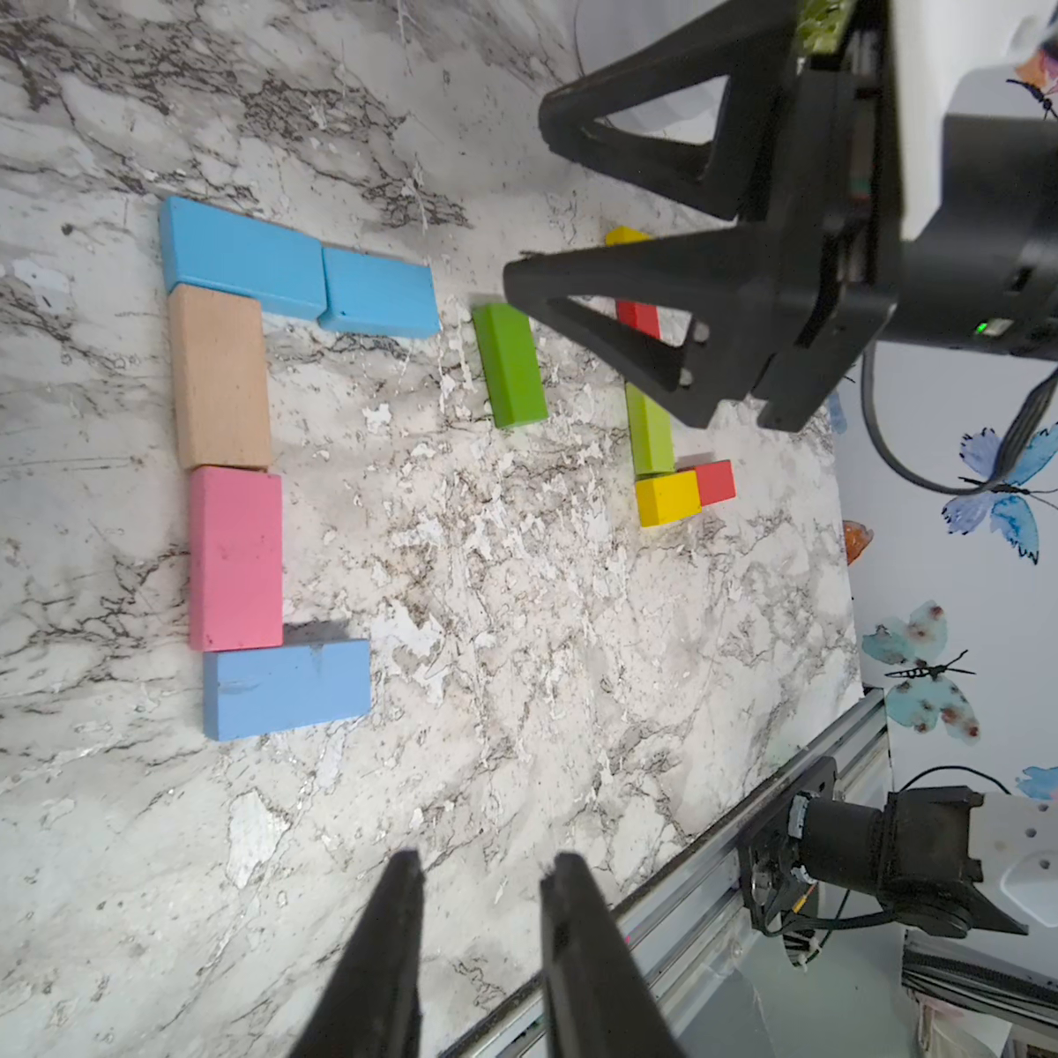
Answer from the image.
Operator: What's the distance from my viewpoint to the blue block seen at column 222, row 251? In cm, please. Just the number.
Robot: 21.9
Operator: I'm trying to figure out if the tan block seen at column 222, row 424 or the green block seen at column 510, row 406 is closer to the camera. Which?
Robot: tan block
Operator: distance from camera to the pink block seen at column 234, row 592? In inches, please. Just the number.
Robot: 8.2
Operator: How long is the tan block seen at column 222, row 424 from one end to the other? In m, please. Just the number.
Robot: 0.060
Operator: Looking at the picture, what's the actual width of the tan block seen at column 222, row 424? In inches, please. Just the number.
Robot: 1.3
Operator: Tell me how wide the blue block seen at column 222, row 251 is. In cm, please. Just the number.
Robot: 3.0
